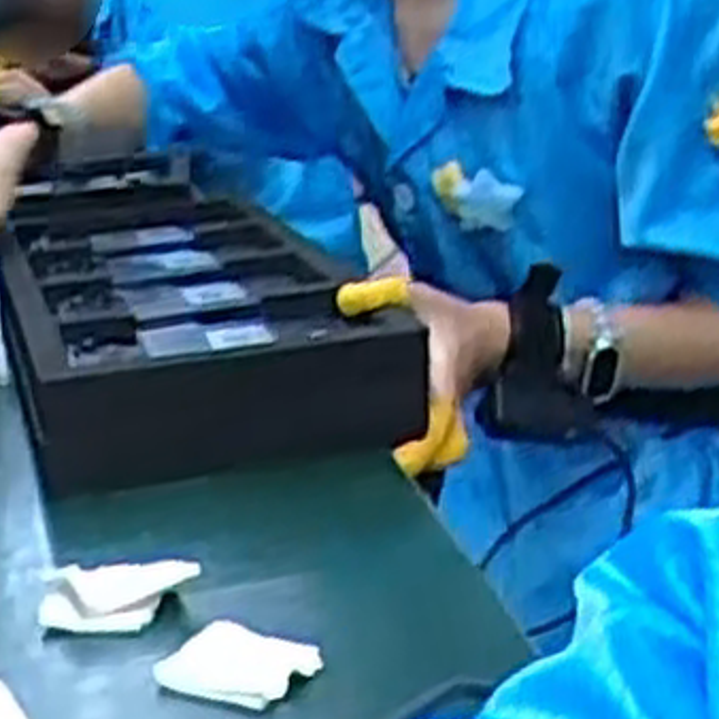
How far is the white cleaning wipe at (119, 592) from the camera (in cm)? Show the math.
Endpoints: (46, 582), (200, 573)
Real size: about 6.9 cm
Size in the image = sqrt((200 - 46)^2 + (582 - 573)^2) = 154 px
Focal length: about 1560 px
Depth = focal length * real size / size in the image = 1560 * 6.9 / 154 = 69.9 cm
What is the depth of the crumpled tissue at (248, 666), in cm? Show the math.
Endpoints: (153, 677), (323, 662)
Real size: about 7.0 cm
Size in the image = sqrt((323 - 153)^2 + (677 - 662)^2) = 171 px
Depth = focal length * real size / size in the image = 1560 * 7.0 / 171 = 63.9 cm
